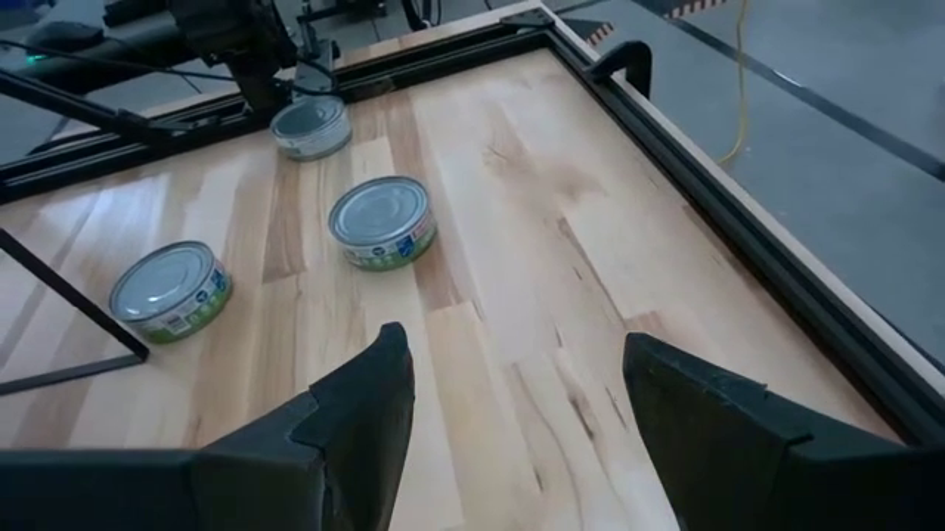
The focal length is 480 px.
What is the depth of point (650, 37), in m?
2.442
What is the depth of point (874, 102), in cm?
176.7
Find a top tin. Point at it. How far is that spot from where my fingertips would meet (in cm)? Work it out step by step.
Where the fingertips would meet: at (525, 351), depth ≈ 10.9 cm
Top tin: at (375, 214), depth ≈ 39.6 cm
Forward = object depth - fingertip depth = 39.6 - 10.9 = 28.7 cm
Right of the fingertips ≈ -9.5 cm
Down from the fingertips ≈ -6.4 cm
Distance = √(forward² + right² + down²) = √(28.7² + (-9.5)² + (-6.4)²) = 30.9 cm
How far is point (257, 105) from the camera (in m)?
0.602
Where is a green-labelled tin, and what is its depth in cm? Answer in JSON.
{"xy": [172, 292], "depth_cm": 37.5}
